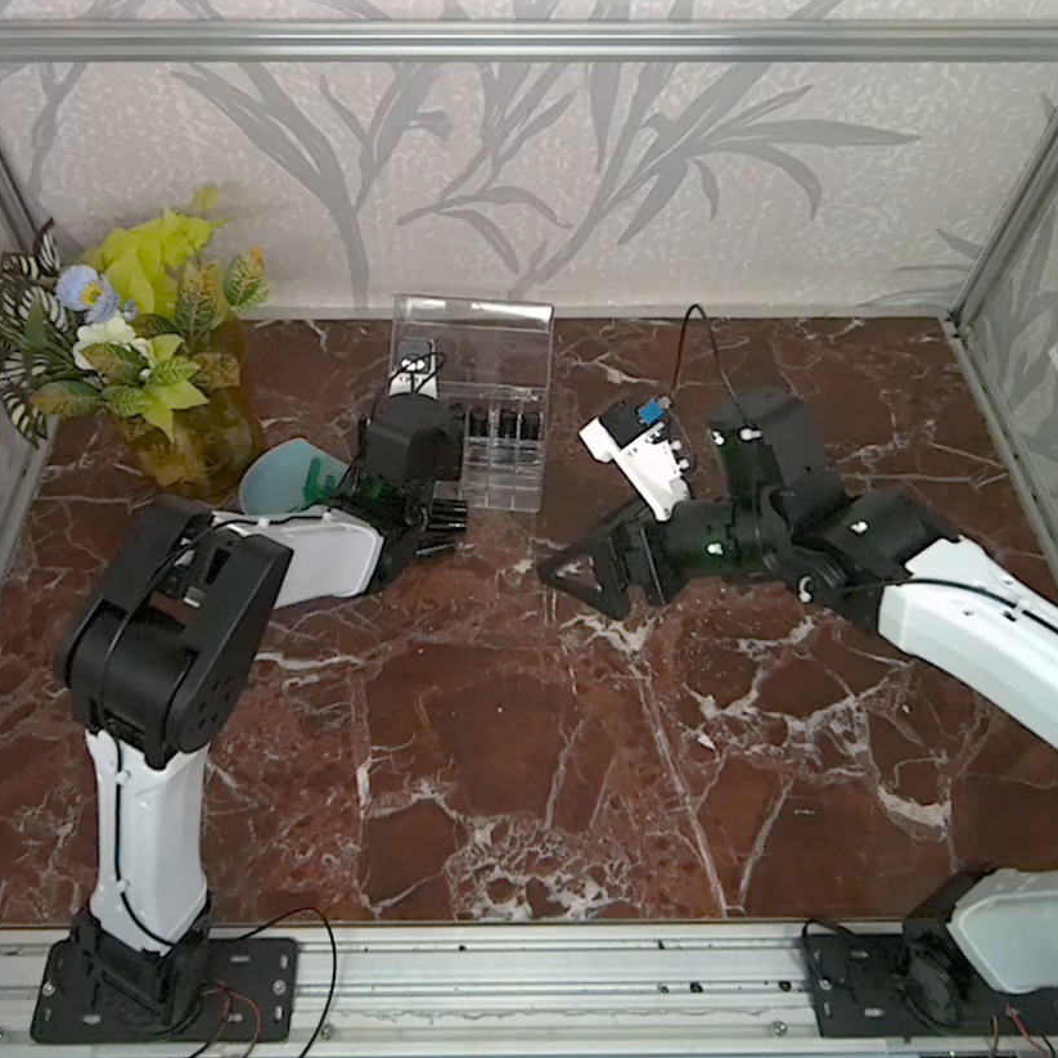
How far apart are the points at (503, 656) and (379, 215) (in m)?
0.547
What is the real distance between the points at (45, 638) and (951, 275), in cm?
115.9
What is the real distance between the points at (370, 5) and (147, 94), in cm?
27.1
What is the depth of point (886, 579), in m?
0.545
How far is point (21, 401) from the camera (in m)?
0.845
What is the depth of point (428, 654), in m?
0.937
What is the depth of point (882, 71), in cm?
101.9
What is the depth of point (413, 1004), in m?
0.748
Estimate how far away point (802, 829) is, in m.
0.835
